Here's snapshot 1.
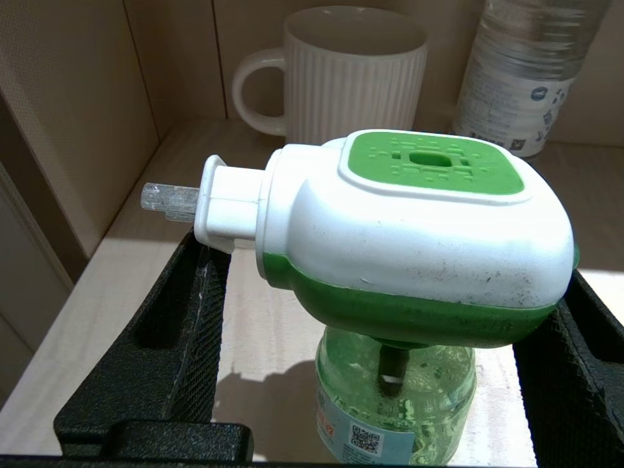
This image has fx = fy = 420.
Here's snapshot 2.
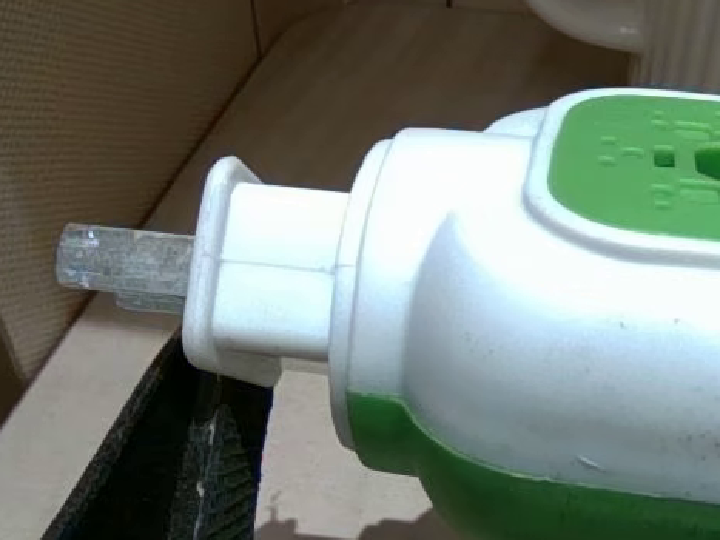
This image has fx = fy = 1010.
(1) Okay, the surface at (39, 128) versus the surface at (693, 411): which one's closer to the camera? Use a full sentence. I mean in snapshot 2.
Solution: Between the surface at (39, 128) and the surface at (693, 411), the lens is nearest to the surface at (693, 411).
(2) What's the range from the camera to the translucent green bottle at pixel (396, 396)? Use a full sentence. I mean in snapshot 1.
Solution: As far as I can tell, the translucent green bottle at pixel (396, 396) is 92 millimeters from the camera.
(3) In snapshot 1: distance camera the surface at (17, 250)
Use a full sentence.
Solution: The camera's distance to the surface at (17, 250) comes out to 556 millimeters.
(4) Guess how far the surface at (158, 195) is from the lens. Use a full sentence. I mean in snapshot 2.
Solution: The surface at (158, 195) sits 236 millimeters from the camera.
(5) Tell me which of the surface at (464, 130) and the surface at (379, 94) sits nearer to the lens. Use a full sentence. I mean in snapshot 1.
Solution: Between the surface at (379, 94) and the surface at (464, 130), the nearer to the camera turns out to be the surface at (379, 94).
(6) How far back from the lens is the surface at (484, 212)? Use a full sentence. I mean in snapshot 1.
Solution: The surface at (484, 212) has a depth from the camera of 62 millimeters.
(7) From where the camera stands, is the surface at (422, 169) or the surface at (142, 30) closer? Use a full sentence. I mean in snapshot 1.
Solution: In the comparison between the surface at (422, 169) and the surface at (142, 30), the closer to the camera is the surface at (422, 169).
